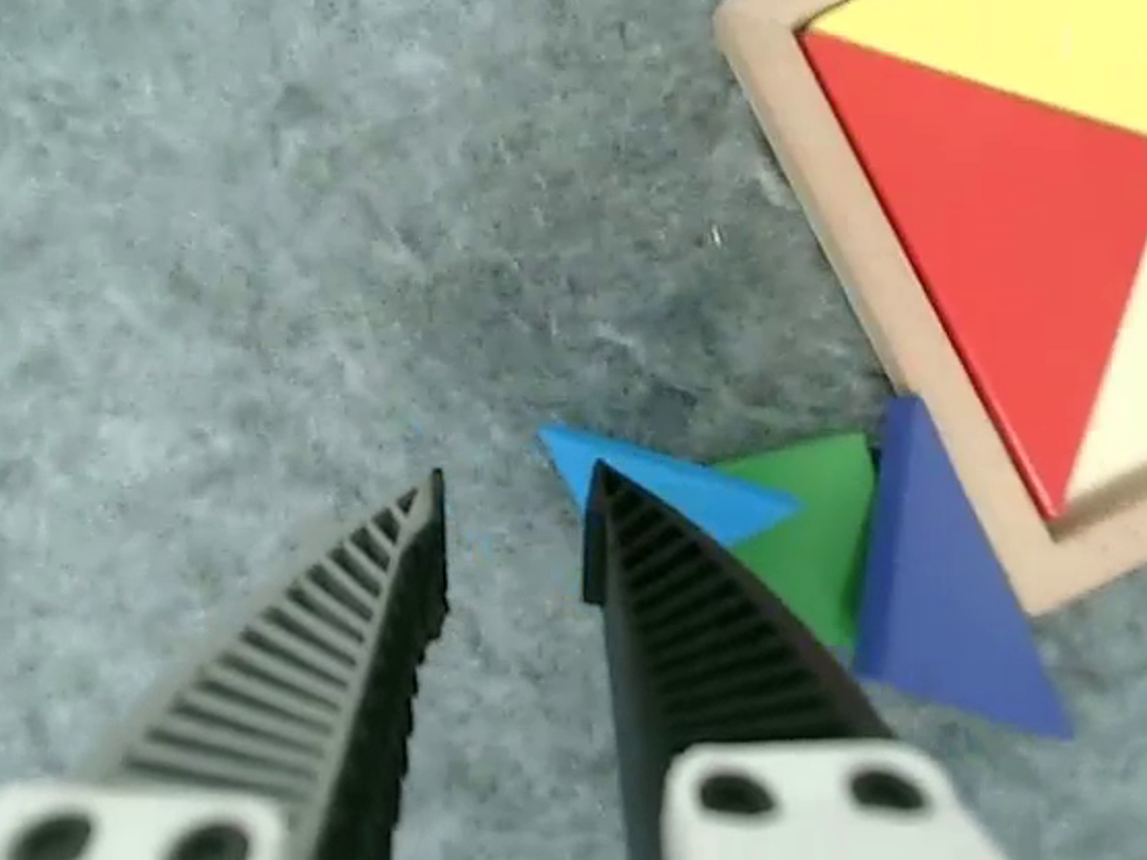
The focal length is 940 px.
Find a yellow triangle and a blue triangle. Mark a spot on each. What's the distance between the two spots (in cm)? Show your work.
Yellow triangle: pixel (1075, 5), depth ~ 15.1 cm
Blue triangle: pixel (943, 623), depth ~ 14.6 cm
Offset in the image plane ~ 10.1 cm
Depth offset = 15.1 - 14.6 = 0.5 cm
Straight-line distance = sqrt(offset in the image plane**2 + depth offset**2) = sqrt(10.1**2 + 0.5**2) = 10.1 cm
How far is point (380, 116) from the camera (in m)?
0.165
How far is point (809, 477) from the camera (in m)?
0.154
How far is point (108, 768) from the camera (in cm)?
7.6
